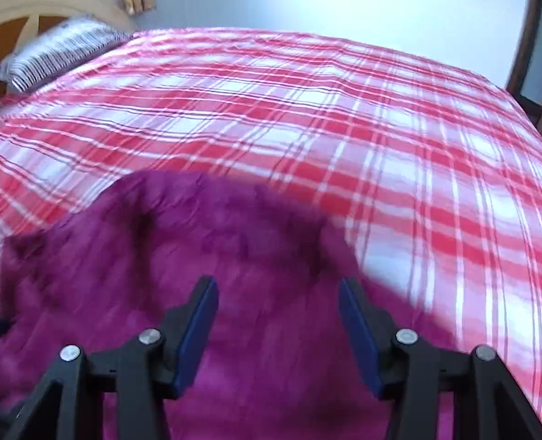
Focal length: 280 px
Checking: how far is the surface at 76,350 from my camera right now?
~6.3 centimetres.

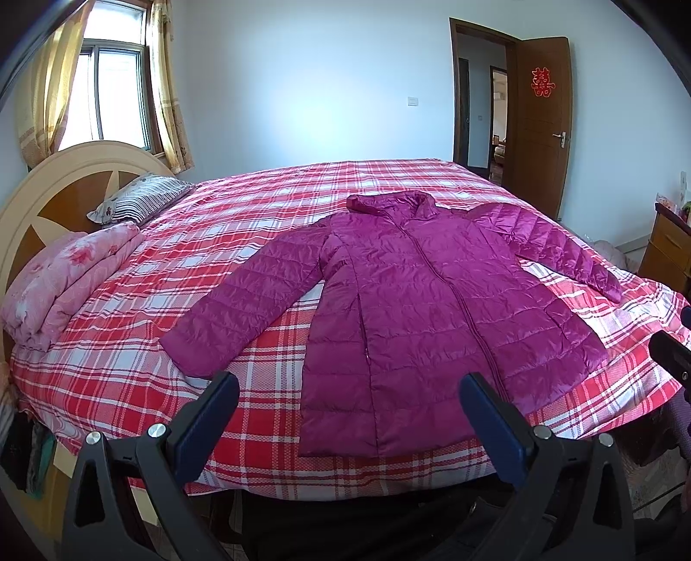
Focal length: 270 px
Checking: how far is the surface at 336,361 from my camera right now?
~29.6 centimetres.

